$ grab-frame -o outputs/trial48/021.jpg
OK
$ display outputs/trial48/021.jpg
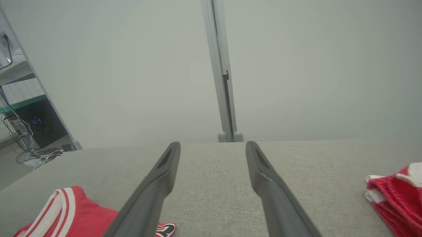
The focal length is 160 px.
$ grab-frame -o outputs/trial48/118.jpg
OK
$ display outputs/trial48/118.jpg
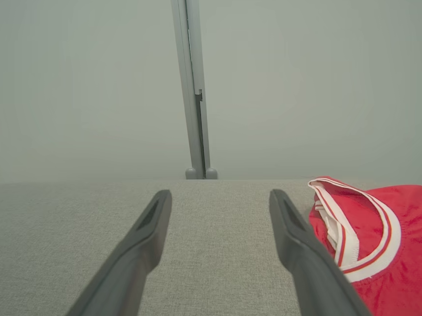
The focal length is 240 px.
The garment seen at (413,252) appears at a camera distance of 243 mm.
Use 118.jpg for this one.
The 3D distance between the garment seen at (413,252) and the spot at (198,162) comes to 688 mm.
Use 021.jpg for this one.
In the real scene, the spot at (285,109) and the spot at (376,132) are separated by 348 mm, point to point.
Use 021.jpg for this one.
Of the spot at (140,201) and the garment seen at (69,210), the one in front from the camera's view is the spot at (140,201).
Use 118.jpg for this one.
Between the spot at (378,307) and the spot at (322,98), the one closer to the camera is the spot at (378,307).
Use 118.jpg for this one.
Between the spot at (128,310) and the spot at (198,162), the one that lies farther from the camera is the spot at (198,162).
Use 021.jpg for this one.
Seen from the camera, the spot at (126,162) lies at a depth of 410 mm.
